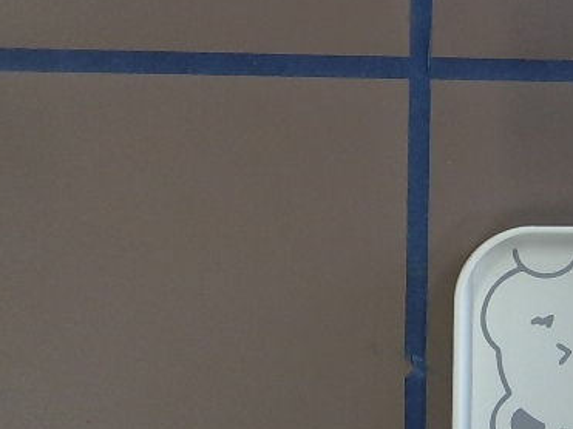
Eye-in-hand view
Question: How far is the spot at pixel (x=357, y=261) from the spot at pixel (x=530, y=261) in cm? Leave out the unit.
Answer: 8.0

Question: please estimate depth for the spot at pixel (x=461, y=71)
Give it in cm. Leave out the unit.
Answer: 31.9

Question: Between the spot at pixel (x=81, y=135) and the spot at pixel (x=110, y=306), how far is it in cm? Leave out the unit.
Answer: 7.7

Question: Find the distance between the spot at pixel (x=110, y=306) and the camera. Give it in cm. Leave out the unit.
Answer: 32.6

